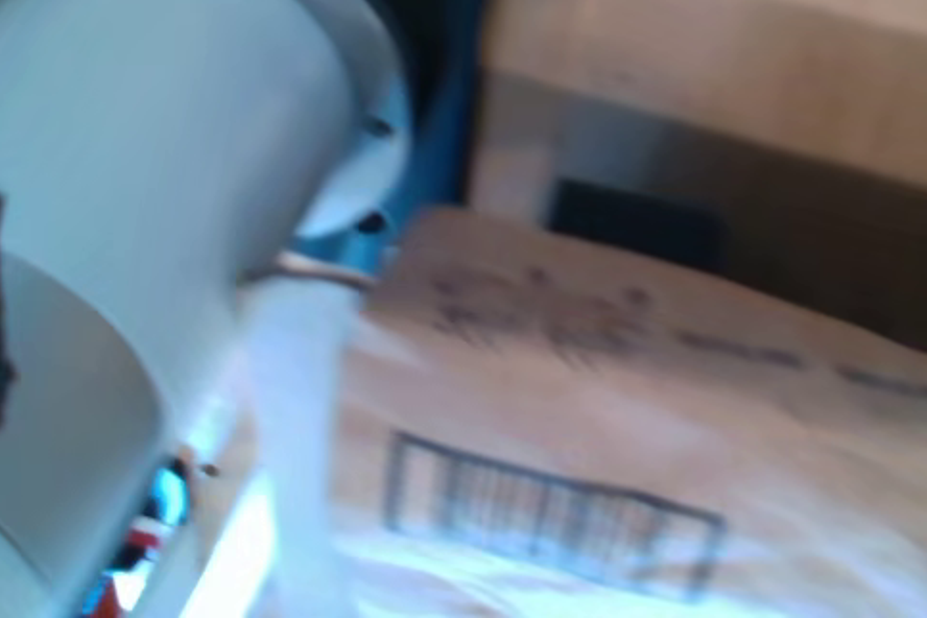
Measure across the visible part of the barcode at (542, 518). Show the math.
True size ≈ 7.7 cm
Edges: (389, 480), (717, 562)
Apparent size = √((717 − 389)² + (562 − 480)²) = 338 px
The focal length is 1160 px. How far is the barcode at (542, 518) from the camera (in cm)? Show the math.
Depth = focal length × true size / apparent size = 1160 × 7.7 / 338 = 26.4 cm
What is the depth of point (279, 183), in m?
0.27
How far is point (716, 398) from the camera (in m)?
0.24
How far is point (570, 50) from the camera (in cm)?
30.6
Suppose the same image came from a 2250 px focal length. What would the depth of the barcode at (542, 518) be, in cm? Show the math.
Depth = focal length × true size / apparent size = 2250 × 7.7 / 338 = 51.3 cm
